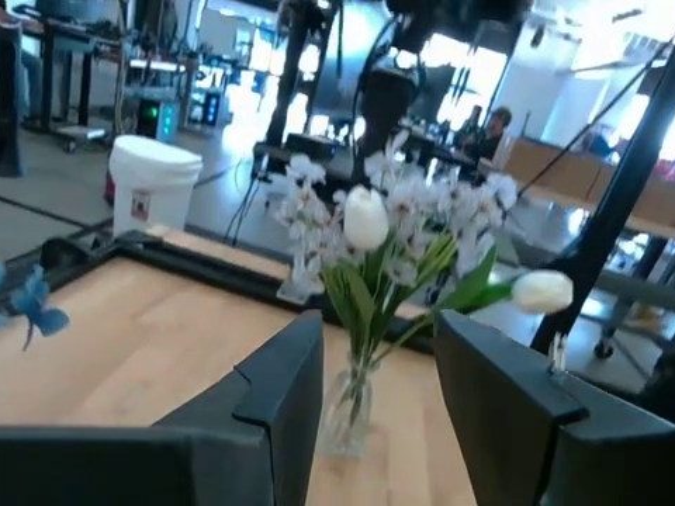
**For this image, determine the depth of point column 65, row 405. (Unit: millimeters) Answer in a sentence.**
The scene depth at point column 65, row 405 is 458 millimeters.

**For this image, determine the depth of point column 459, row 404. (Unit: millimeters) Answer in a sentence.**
The scene depth at point column 459, row 404 is 90 millimeters.

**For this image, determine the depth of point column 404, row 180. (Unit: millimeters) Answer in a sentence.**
The scene depth at point column 404, row 180 is 368 millimeters.

